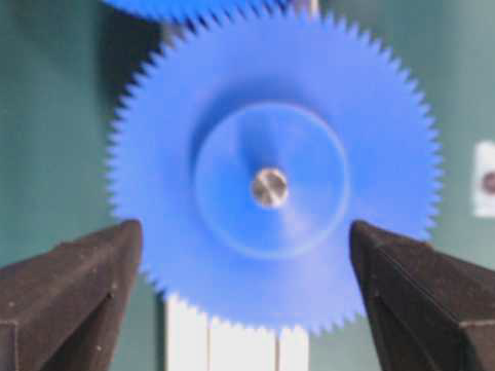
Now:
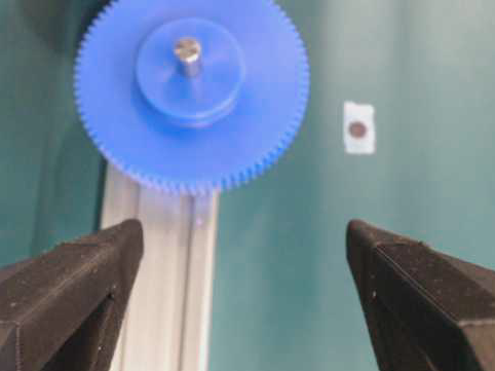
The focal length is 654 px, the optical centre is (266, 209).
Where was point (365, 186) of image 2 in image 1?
out of view
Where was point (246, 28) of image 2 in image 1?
[354, 102]
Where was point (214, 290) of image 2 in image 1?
out of view
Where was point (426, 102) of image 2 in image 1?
out of view
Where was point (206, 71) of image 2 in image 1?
[302, 186]
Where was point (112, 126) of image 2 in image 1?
[181, 257]
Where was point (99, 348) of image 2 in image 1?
on the gripper
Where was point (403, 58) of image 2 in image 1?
out of view
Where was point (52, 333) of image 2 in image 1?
on the gripper
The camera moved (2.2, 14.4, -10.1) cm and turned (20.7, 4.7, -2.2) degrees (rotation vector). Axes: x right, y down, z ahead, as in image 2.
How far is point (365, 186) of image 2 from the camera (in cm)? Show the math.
Same point in image 1: out of view, so can't triangulate
Depth ≈ 37.7 cm
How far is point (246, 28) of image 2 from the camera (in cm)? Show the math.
Same point in image 1: (354, 102)
Lens distortion: small
With the camera's turn undone = (354, 102) rotated by (-20.7, -4.7, 2.2) degrees = (299, 343)
Shift in y = 343 − 28 = 315 px
Pixels from centre = 343 − 209 = 134 px
Depth = (focal length × move down − pixels from centre × move ahead) ÷ shift = (654 × 14.4 − 134 × (-10.1)) ÷ 315 = (9417.6 − (-1353.4)) ÷ 315 = 10771 ÷ 315 = 34.2 cm
